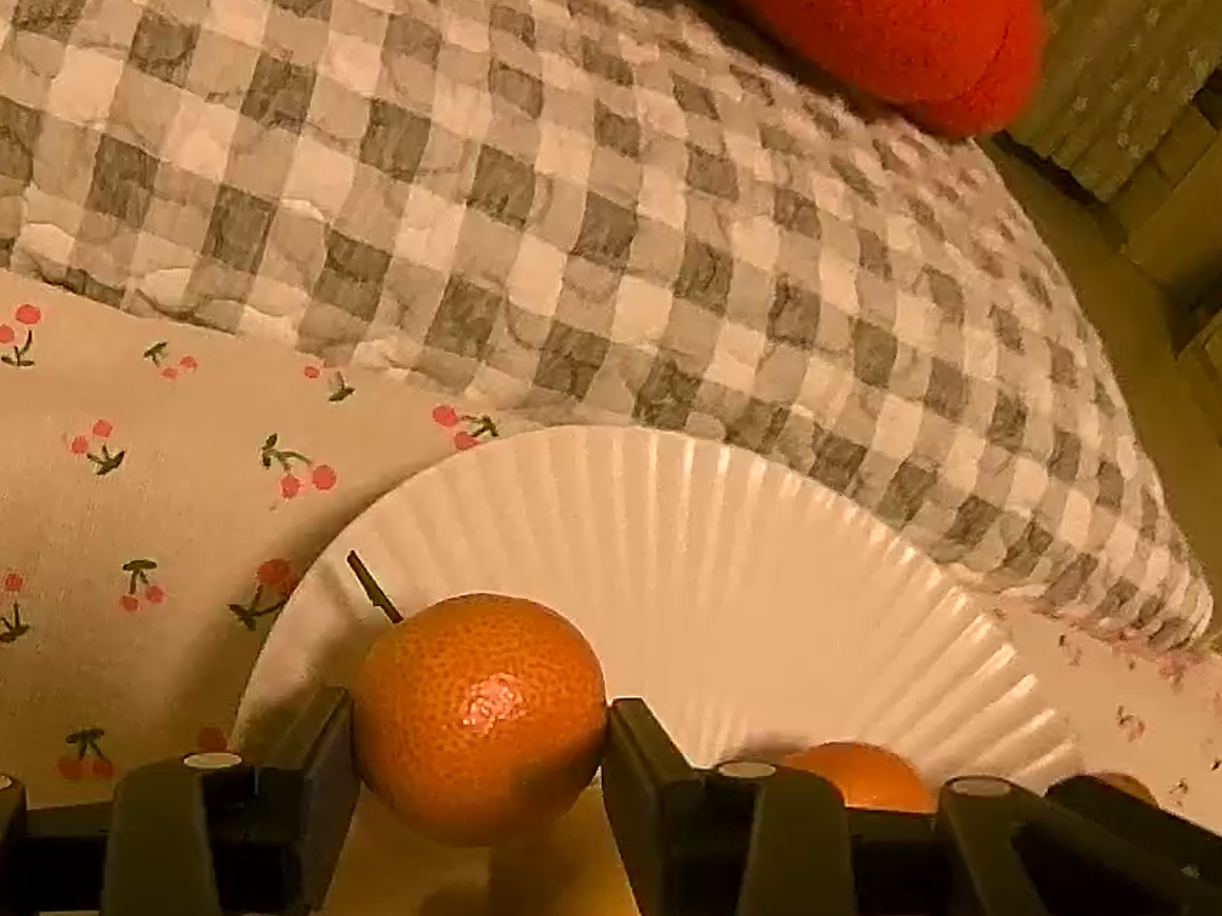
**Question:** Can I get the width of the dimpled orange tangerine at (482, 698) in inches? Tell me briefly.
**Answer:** Approximately 1.3 inches.

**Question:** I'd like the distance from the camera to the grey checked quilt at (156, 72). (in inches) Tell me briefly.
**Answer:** 8.8 inches from the camera.

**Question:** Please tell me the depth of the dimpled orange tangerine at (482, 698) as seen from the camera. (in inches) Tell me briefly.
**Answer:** The dimpled orange tangerine at (482, 698) sits about 5.2 inches away.

